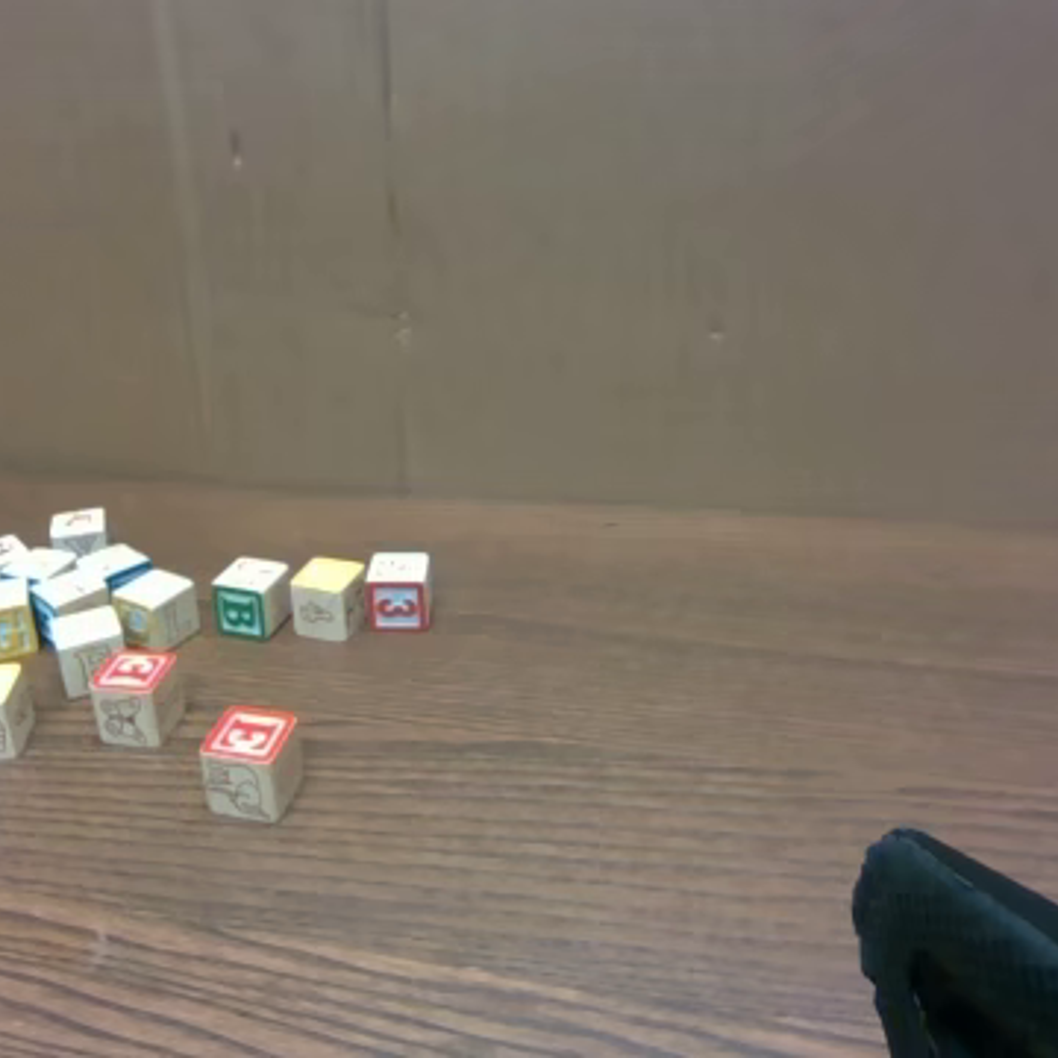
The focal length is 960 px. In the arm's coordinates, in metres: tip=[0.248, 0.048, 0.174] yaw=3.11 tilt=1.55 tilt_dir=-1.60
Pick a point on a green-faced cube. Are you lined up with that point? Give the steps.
Green-faced cube: pixel (251, 586)
Going straight down, the gripper lands: below the image
Gap right in the image ≈ -0.089 m
Gap up in the image ≈ 0.353 m
Image right, in the arm's axes = (cos(yaw), sin(yaw)) = (cos(3.11), sin(3.11)) = (-1.000, 0.032)
Image up, in the arm's axes = (-sin(yaw), cos(yaw)) = (-0.032, -1.000)
Move = gap right * image right + gap up * image up = -0.089 * (-1.000, 0.032) + 0.353 * (-0.032, -1.000) = (0.078, -0.356) m
New position = tip + move = (0.248, 0.048) + (0.078, -0.356) = (0.326, -0.308) m
Distance to move = sqrt(0.078^2 + (-0.356)^2) = 0.364 m
Lined up (within 0.02 m)? 0.364 >= 0.02, so no
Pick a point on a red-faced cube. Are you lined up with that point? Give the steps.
Red-faced cube: pixel (401, 568)
Going straight down, the gripper lands: below the image
Gap right in the image ≈ -0.012 m
Gap up in the image ≈ 0.362 m
Image right, in the arm's axes = (cos(yaw), sin(yaw)) = (cos(3.11), sin(3.11)) = (-1.000, 0.032)
Image up, in the arm's axes = (-sin(yaw), cos(yaw)) = (-0.032, -1.000)
Move = gap right * image right + gap up * image up = -0.012 * (-1.000, 0.032) + 0.362 * (-0.032, -1.000) = (0.000, -0.362) m
New position = tip + move = (0.248, 0.048) + (0.000, -0.362) = (0.248, -0.314) m
Distance to move = sqrt(0.000^2 + (-0.362)^2) = 0.362 m
Lined up (within 0.02 m)? 0.362 >= 0.02, so no
